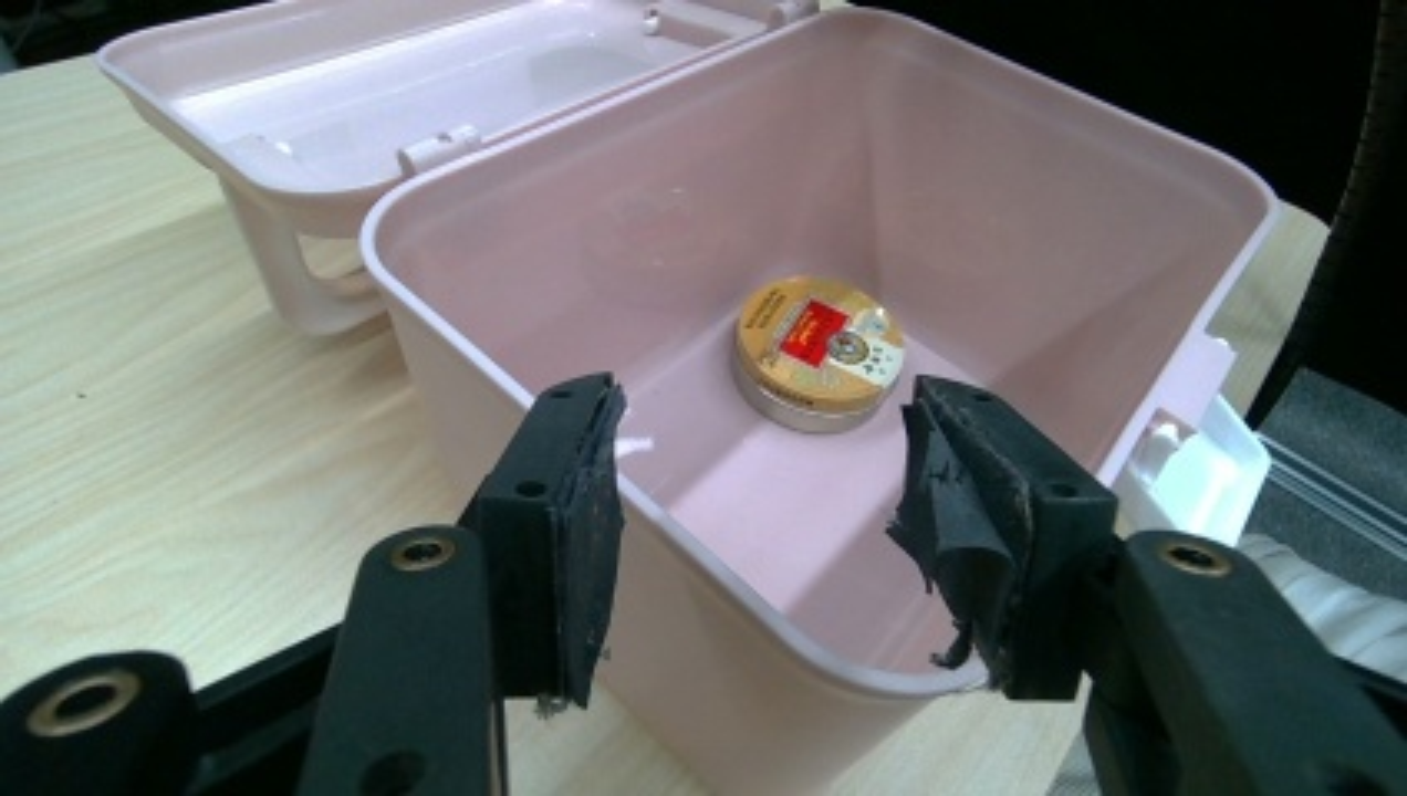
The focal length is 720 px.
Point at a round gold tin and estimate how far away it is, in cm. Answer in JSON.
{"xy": [817, 339], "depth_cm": 29.5}
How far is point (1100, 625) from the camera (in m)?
0.07
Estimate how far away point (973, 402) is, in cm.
9.7
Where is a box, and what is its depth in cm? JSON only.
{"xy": [837, 147], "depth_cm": 29.4}
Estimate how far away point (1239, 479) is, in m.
0.17
